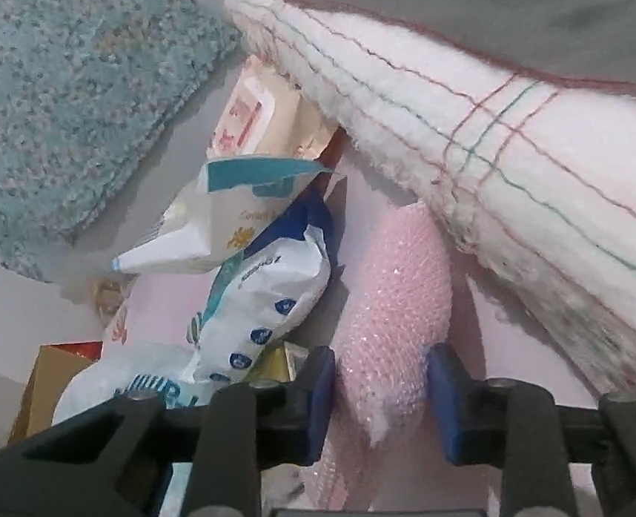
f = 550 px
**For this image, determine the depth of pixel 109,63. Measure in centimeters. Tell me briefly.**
165.6 cm from the camera.

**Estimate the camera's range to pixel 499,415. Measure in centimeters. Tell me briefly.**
Its depth is about 9.2 cm.

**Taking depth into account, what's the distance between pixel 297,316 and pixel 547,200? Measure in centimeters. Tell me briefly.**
17.8 cm

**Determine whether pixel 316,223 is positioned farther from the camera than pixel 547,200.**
yes

